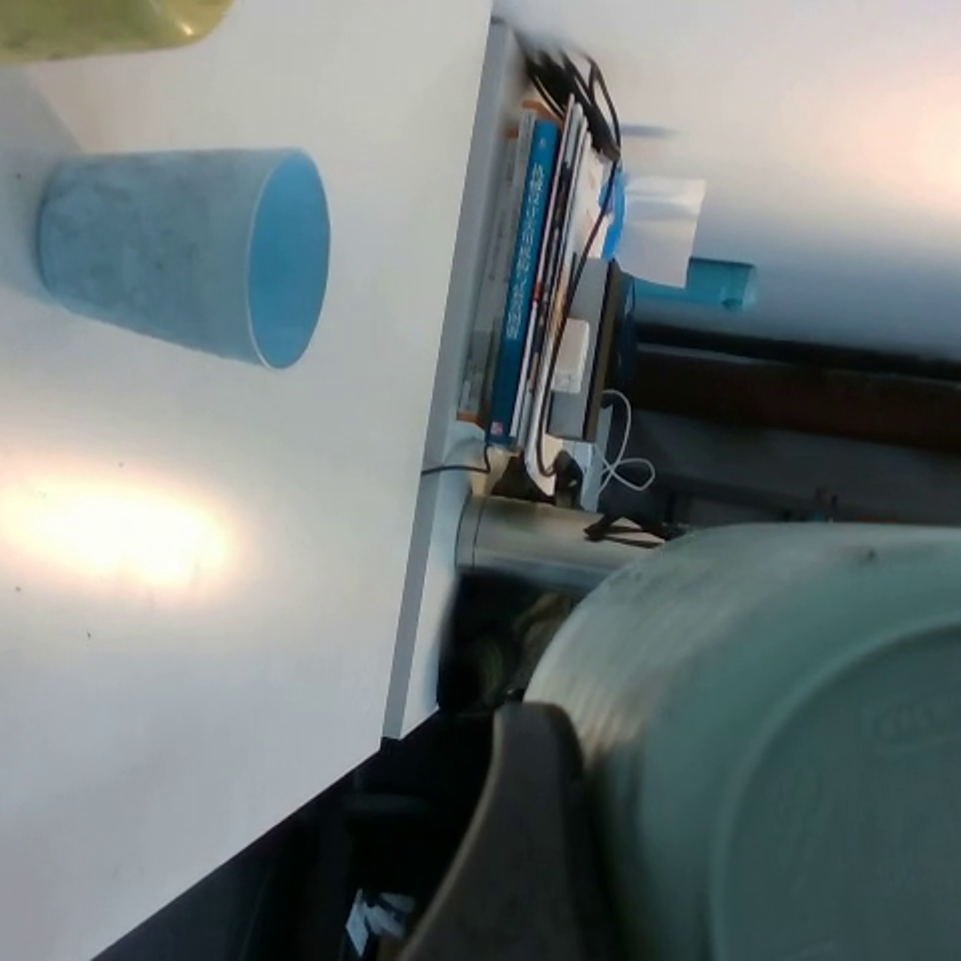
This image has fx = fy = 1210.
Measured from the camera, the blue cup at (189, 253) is 407 millimeters away.
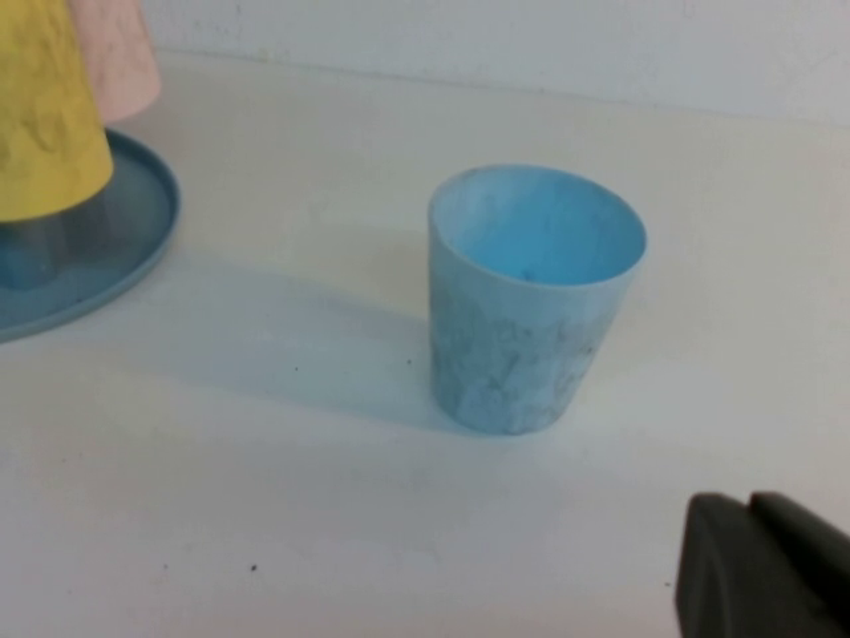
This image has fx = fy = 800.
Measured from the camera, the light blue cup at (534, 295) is 272 millimeters away.
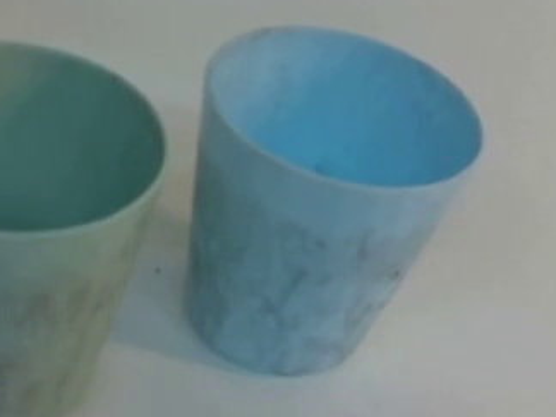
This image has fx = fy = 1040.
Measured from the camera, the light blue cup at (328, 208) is 274 millimeters away.
